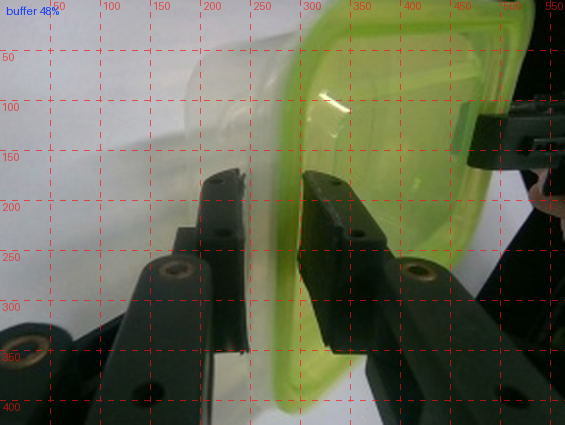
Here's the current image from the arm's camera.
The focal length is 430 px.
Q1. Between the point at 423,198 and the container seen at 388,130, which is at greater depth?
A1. the point at 423,198

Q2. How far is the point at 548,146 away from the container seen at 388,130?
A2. ~7.2 centimeters

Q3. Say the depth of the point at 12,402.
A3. ~4.6 centimeters

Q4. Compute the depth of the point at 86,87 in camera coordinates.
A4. ~13.3 centimeters

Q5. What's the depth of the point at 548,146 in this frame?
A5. ~19.4 centimeters

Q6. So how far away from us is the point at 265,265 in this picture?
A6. ~10.5 centimeters

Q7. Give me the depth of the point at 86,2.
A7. ~13.9 centimeters

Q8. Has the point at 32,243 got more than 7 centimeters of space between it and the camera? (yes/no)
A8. yes

